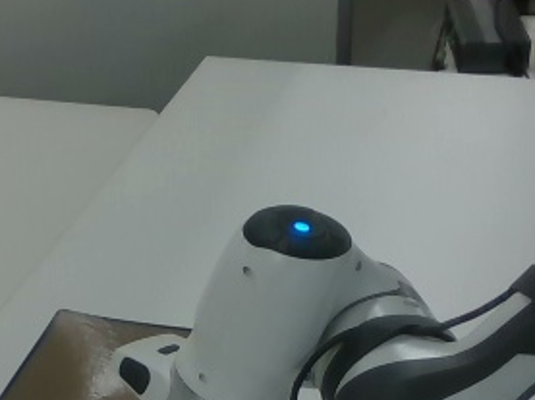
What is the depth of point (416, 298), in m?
0.812
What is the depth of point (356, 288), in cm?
79.3
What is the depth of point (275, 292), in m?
0.755
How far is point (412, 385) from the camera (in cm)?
73.5
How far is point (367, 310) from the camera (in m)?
0.796
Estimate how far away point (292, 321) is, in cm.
76.5
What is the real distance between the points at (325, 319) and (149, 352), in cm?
14.5
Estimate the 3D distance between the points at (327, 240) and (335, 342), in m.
0.075
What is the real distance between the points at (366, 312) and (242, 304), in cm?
9.1
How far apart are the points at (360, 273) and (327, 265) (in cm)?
4.5
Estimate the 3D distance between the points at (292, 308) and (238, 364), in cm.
5.6
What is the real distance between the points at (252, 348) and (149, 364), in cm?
10.1
